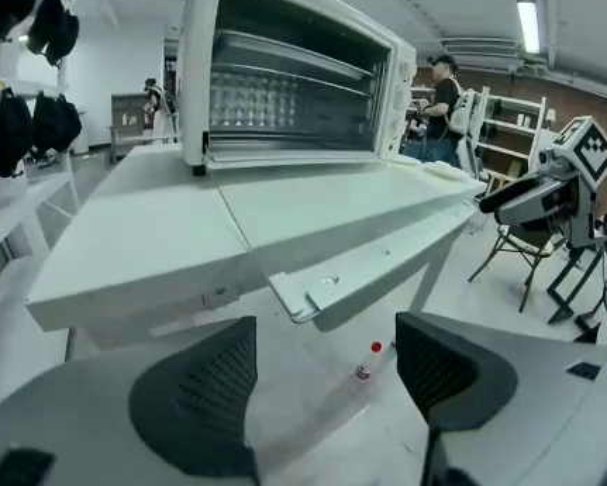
> How far away does the surface at (428, 33) sit from the point where this was shot?
About 199.3 cm.
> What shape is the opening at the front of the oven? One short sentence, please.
The oven's opening is roughly rectangular.
> From this vantage point, how far off is the small bottle at (366, 365)?
About 67.9 cm.
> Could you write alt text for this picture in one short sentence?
A wide-angle view past two dark gripper jaws shows a white toaster oven on a white table in a workshop-like room.
> Compared with the surface at (199, 230), is the surface at (344, 334) closer to the camera? (Y/N)
N.
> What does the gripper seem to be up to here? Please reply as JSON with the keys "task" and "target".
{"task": "possibly reaching toward or picking up an item", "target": "unclear, perhaps the red-capped item on the floor between the jaws"}
